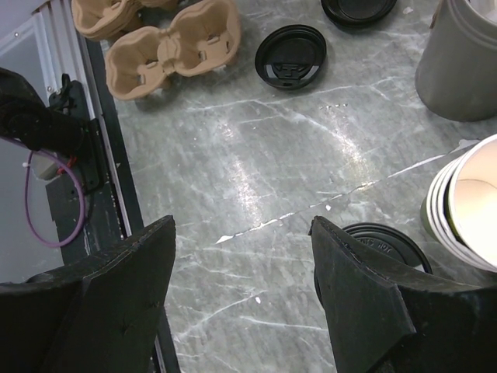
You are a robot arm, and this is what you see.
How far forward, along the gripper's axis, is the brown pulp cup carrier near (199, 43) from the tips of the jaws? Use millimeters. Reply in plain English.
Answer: Projected onto the approach axis, the distance from the fingertips to the brown pulp cup carrier near (199, 43) comes to 369 millimeters.
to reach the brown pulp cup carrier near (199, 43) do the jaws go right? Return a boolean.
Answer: False
